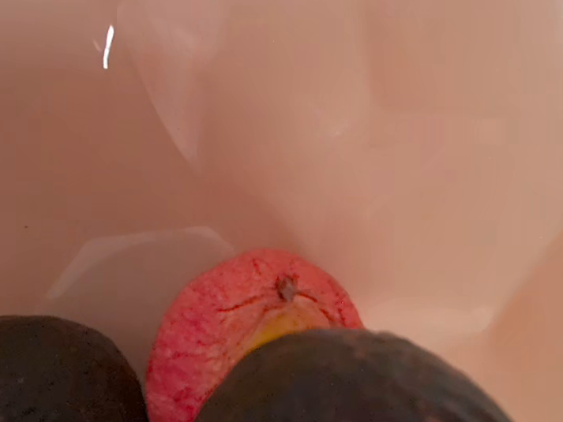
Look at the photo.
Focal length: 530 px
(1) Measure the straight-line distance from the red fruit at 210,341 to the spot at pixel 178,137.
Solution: 47 millimetres
